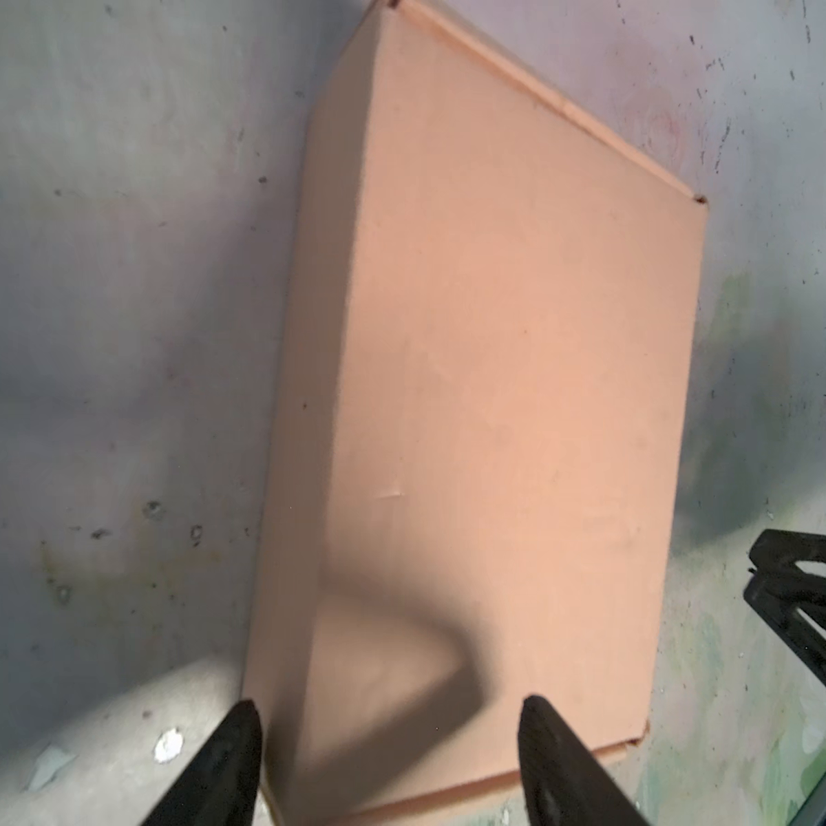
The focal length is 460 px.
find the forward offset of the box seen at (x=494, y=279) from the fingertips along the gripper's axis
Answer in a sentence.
Ignoring sideways offset, the box seen at (x=494, y=279) is ahead of the fingertips along the approach axis by 4.2cm.
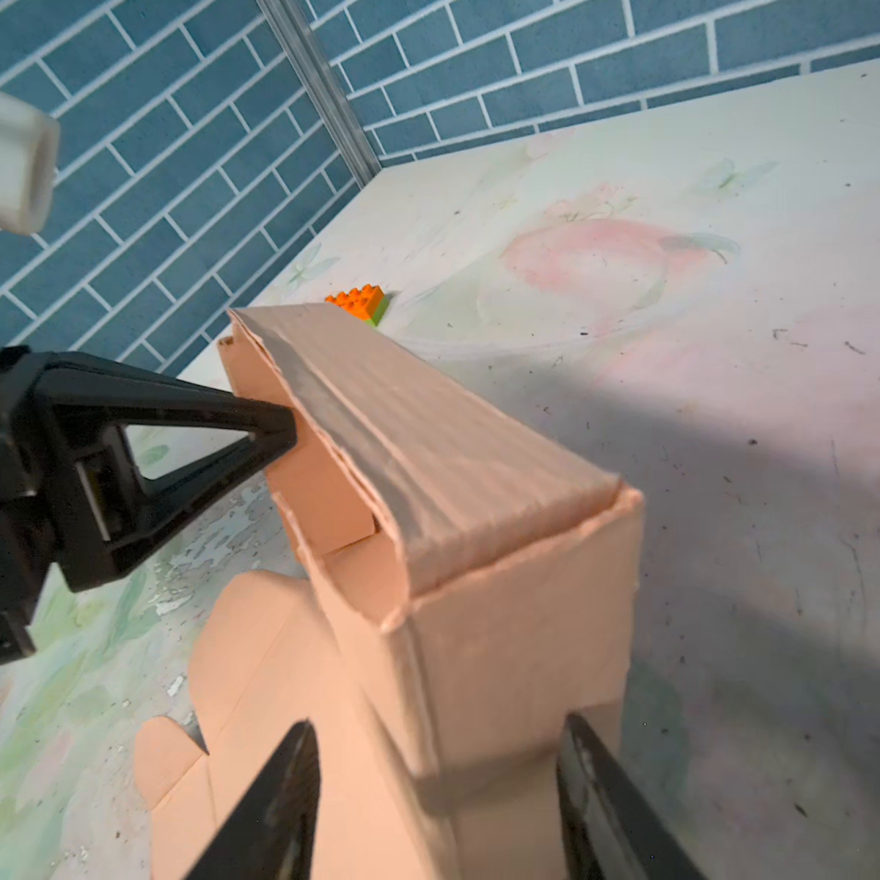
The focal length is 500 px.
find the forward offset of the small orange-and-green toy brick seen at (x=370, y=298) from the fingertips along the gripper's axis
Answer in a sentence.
Ignoring sideways offset, the small orange-and-green toy brick seen at (x=370, y=298) is ahead of the fingertips along the approach axis by 39.2cm.
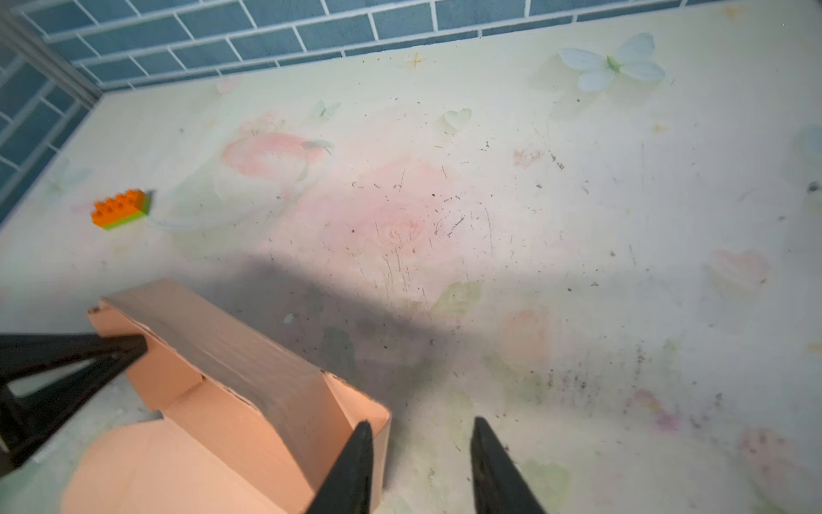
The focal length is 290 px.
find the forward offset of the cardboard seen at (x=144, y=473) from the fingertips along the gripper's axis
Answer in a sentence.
Ignoring sideways offset, the cardboard seen at (x=144, y=473) is ahead of the fingertips along the approach axis by 8.4cm.
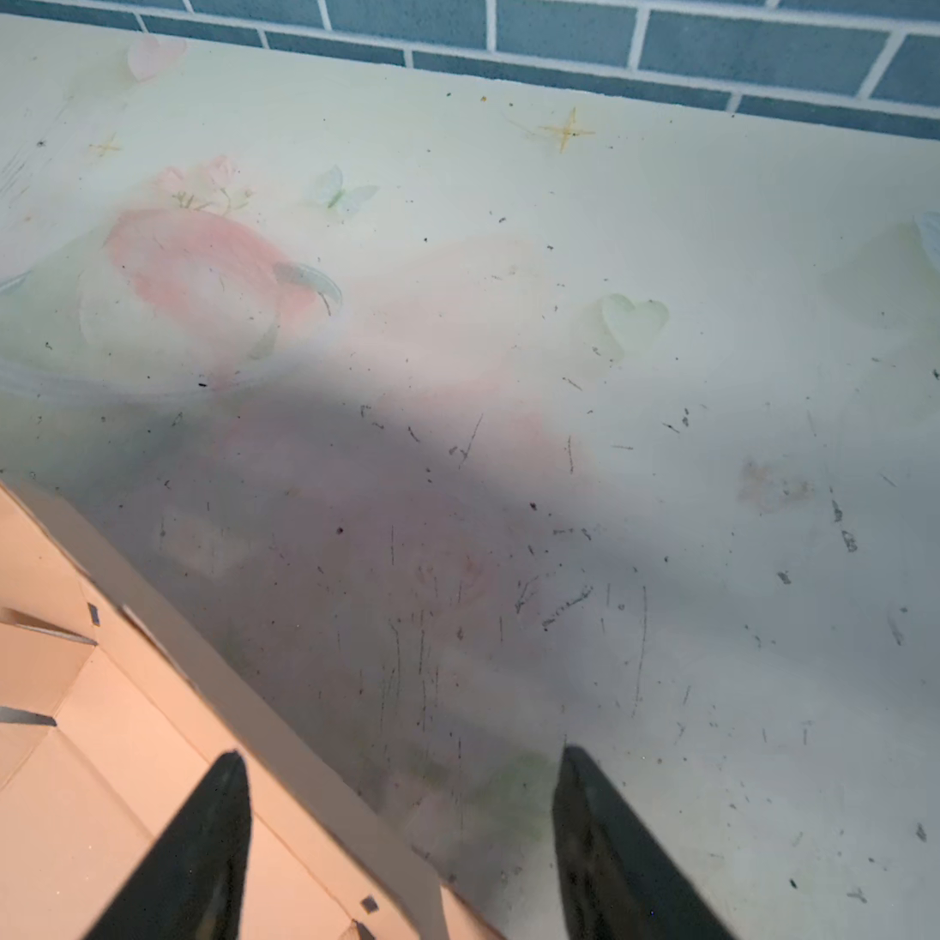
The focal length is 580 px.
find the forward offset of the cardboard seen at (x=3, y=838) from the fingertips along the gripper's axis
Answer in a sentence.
Ignoring sideways offset, the cardboard seen at (x=3, y=838) is ahead of the fingertips along the approach axis by 9.7cm.
